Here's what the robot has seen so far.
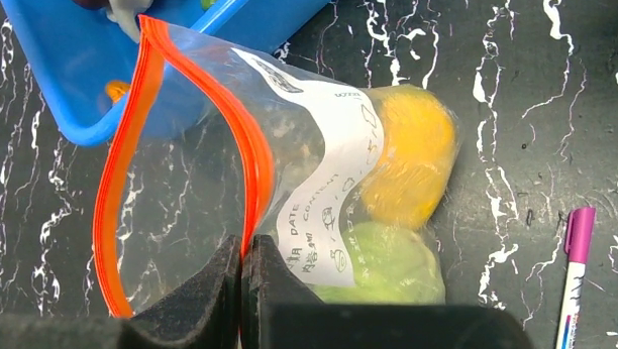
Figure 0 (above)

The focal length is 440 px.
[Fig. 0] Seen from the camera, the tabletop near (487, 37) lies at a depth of 0.391 m.
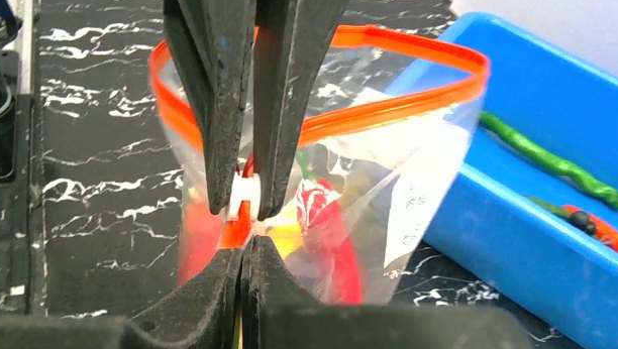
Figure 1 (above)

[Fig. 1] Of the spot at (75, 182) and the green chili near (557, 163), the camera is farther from the green chili near (557, 163).
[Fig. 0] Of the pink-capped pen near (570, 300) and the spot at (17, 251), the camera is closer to the pink-capped pen near (570, 300).
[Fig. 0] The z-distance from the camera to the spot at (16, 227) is 0.548 m.
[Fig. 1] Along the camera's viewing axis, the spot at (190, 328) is 0.072 m out.
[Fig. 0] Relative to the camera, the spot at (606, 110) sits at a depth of 0.352 m.
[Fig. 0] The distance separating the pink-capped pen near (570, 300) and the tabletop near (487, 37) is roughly 0.220 m.
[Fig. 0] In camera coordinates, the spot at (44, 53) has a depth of 0.403 m.
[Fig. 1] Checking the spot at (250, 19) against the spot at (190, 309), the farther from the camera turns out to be the spot at (250, 19).
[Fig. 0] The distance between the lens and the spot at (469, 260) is 0.364 m.
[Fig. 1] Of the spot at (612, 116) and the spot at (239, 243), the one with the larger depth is the spot at (612, 116).
